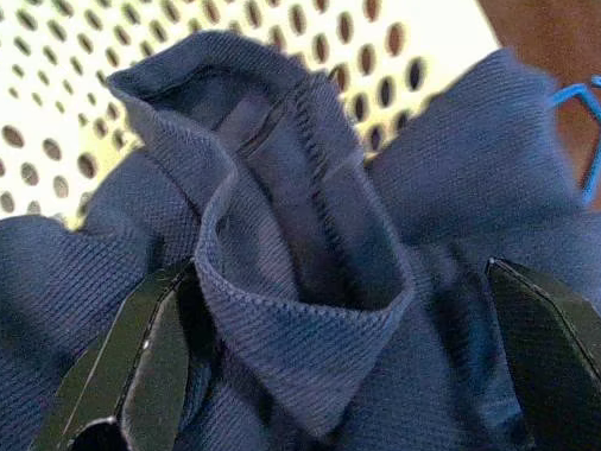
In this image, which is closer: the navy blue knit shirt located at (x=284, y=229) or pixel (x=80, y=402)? Pixel (x=80, y=402) is closer to the camera.
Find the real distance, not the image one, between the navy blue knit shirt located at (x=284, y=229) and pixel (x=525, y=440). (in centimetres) 6.7 cm
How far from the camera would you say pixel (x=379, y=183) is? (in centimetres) Somewhere near 11.9 cm.
